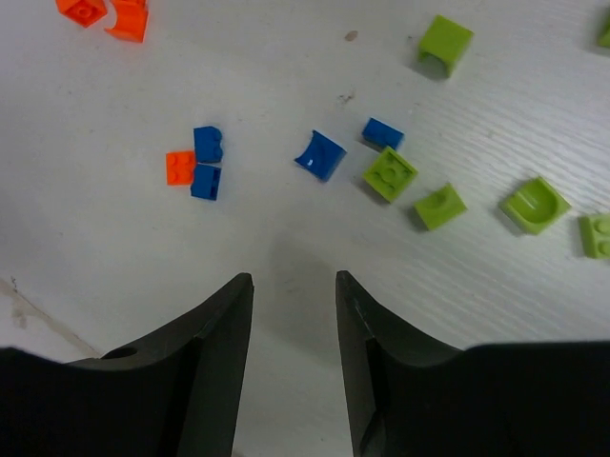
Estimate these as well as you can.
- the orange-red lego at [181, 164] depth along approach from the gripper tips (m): 0.062
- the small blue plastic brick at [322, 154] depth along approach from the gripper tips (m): 0.048
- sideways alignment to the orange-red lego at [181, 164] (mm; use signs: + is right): -56
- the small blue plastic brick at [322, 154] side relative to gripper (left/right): right
